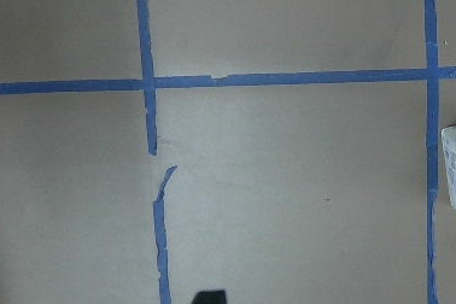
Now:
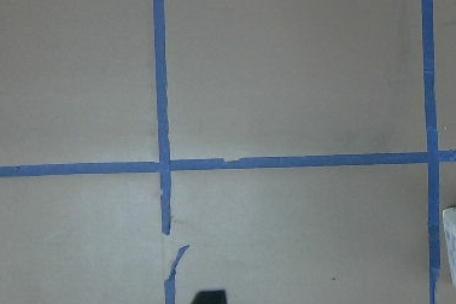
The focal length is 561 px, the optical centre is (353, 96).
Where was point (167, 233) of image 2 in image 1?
[153, 153]
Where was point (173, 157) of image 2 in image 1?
[157, 74]
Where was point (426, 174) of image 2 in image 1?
[425, 91]
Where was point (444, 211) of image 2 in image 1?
[443, 130]
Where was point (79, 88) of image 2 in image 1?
[53, 0]
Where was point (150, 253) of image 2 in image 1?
[136, 175]
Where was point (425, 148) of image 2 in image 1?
[424, 65]
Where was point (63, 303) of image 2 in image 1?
[48, 225]
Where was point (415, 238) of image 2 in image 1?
[413, 158]
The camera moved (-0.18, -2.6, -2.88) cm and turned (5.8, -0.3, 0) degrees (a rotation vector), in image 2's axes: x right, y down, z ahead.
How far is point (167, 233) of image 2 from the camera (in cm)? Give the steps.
In image 1: (153, 153)
Lens distortion: small
Corrected for the turn = (153, 153) rotated by (-5.8, 0.3, 0) degrees = (153, 211)
Parallax in y = 211 - 233 = -22 px
Pixels from centre = 211 - 96 = 115 px
Depth = (focal length × move down - pixels from centre × move ahead) / parallax = (561 × (-2.6) - 115 × (-2.88)) / (-22) = (-1458.6 - (-331.2)) / (-22) = -1127.4 / (-22) = 51.2 cm
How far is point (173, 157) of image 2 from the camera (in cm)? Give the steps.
In image 1: (157, 74)
Lens distortion: small
Corrected for the turn = (157, 74) rotated by (-5.8, 0.3, 0) degrees = (160, 131)
Parallax in y = 131 - 157 = -26 px
Pixels from centre = 131 - 96 = 35 px
Depth = (focal length × move down - pixels from centre × move ahead) / parallax = (561 × (-2.6) - 35 × (-2.88)) / (-26) = (-1458.6 - (-100.8)) / (-26) = -1357.8 / (-26) = 52.2 cm
